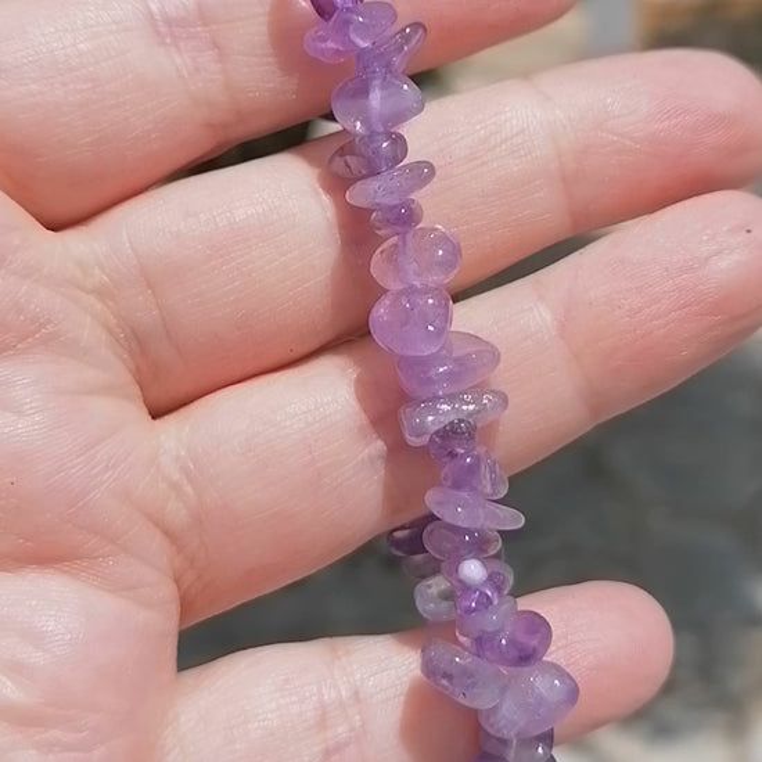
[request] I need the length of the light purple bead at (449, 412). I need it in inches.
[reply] 0.4
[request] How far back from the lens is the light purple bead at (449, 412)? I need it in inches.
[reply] 8.0
